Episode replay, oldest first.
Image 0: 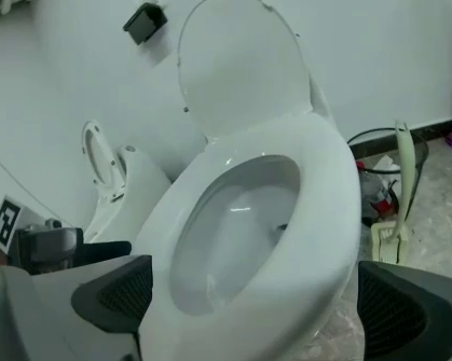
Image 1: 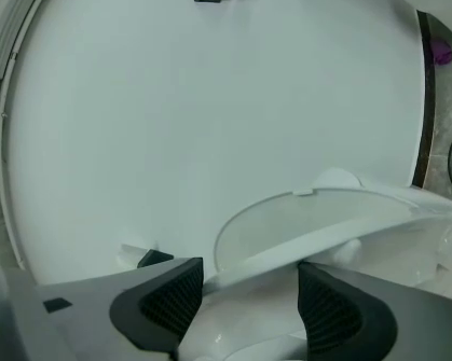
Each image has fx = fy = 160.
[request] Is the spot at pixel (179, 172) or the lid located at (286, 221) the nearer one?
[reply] I'd say the lid located at (286, 221).
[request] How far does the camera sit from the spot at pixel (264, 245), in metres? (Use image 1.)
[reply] The spot at pixel (264, 245) sits about 0.261 m away.
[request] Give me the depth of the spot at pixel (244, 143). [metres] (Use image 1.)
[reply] Estimated at 0.503 m.
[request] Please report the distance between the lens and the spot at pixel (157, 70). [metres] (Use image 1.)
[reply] 0.495 m, roughly.
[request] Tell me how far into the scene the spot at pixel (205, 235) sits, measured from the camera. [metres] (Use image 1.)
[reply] 0.576 m from the camera.
